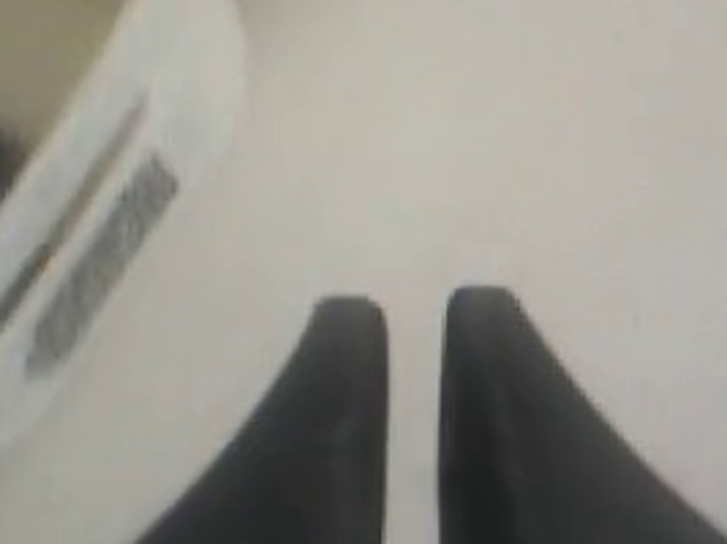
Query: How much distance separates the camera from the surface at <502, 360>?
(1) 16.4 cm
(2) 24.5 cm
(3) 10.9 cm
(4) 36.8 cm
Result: (3)
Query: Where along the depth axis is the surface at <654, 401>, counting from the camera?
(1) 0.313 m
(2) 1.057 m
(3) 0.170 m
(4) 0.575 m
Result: (1)
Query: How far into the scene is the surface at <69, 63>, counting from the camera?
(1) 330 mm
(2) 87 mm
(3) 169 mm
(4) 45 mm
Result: (1)
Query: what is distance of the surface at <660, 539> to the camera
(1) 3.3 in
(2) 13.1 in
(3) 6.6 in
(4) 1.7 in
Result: (1)
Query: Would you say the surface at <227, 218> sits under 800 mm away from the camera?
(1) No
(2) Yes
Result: (2)
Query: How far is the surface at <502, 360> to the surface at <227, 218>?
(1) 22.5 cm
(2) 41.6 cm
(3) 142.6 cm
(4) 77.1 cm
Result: (1)
